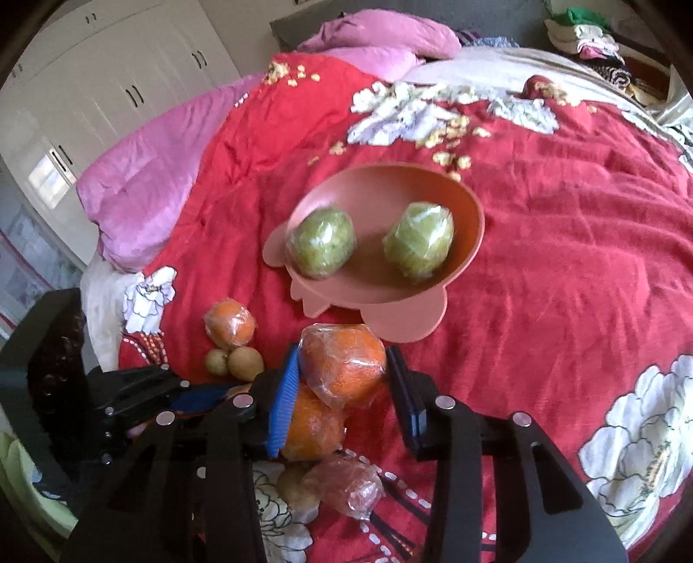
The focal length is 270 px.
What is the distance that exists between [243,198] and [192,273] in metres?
0.131

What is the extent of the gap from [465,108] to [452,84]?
0.840ft

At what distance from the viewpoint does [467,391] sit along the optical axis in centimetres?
11.2

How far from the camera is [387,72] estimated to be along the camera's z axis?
0.487 meters

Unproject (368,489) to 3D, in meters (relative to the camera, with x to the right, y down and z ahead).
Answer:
(0.012, 0.093, 0.095)

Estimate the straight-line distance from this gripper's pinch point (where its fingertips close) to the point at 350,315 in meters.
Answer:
0.041

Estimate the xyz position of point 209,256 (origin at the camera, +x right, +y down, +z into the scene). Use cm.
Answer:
(-14.1, -3.1, 25.5)

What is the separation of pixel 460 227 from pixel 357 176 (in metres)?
0.113

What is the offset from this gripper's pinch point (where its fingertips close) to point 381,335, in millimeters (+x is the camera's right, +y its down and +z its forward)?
(19, -10, 10)

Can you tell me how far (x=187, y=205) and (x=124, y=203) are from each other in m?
0.134

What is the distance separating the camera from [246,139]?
34.6 cm

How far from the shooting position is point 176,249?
0.333 meters

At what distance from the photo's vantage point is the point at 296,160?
32.6cm

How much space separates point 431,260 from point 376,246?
5.7cm

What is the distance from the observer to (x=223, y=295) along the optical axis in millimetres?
220

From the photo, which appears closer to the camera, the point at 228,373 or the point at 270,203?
the point at 228,373

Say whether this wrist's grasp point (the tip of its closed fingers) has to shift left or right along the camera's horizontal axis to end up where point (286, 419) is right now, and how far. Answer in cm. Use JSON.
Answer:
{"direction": "left", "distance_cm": 2.1}

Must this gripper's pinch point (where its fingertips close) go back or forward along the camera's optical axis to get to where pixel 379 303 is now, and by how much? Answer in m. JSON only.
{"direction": "forward", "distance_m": 0.029}

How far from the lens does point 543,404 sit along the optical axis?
0.292 feet

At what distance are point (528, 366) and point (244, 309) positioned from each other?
0.605ft

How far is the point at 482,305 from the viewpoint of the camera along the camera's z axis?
0.428ft

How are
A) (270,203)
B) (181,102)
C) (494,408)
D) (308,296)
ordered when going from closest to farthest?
1. (494,408)
2. (308,296)
3. (270,203)
4. (181,102)

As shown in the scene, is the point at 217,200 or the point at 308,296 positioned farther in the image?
the point at 217,200

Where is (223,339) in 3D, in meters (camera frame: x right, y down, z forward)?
(-0.084, 0.038, 0.170)

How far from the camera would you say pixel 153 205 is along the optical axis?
331 mm

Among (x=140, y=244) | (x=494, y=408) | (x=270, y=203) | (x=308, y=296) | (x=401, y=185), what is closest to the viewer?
(x=494, y=408)
